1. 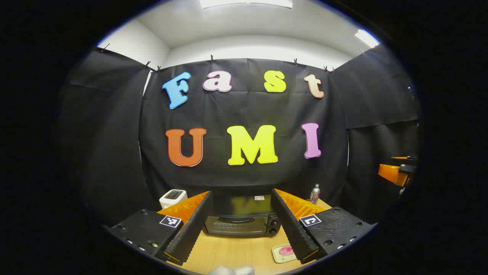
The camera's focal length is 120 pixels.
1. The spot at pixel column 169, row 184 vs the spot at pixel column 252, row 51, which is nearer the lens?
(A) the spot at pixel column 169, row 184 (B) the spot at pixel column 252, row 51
(A) the spot at pixel column 169, row 184
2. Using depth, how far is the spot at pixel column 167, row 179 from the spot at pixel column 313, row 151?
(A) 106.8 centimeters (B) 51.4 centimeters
(A) 106.8 centimeters
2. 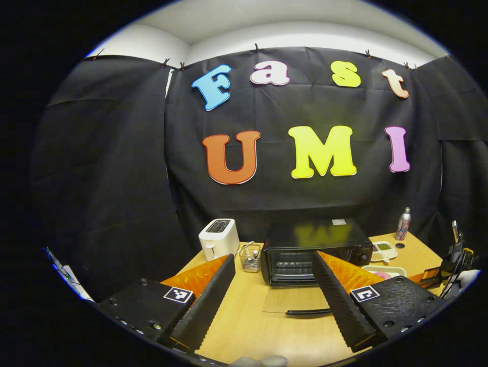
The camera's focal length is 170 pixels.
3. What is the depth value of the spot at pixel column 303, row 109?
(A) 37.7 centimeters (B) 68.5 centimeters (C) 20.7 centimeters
(B) 68.5 centimeters
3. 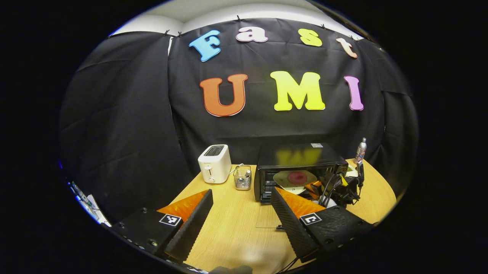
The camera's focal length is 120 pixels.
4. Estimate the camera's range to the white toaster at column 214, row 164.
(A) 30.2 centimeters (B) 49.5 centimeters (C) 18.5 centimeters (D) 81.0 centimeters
(B) 49.5 centimeters
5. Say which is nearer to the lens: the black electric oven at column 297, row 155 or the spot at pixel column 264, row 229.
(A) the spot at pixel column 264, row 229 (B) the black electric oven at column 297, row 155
(A) the spot at pixel column 264, row 229
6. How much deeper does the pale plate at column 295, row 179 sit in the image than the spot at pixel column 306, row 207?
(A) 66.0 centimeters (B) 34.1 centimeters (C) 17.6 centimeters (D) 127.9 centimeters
(B) 34.1 centimeters
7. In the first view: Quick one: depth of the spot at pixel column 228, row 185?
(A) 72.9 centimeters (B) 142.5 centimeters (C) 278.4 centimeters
(A) 72.9 centimeters
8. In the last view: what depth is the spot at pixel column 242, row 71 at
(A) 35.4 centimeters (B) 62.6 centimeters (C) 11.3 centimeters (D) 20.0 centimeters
(B) 62.6 centimeters
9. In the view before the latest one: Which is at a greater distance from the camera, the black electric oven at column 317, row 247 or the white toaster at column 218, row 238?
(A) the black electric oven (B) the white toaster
(B) the white toaster
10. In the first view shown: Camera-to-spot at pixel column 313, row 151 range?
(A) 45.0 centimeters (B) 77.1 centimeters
(B) 77.1 centimeters
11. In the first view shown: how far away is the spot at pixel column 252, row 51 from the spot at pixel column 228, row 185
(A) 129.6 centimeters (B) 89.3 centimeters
(A) 129.6 centimeters
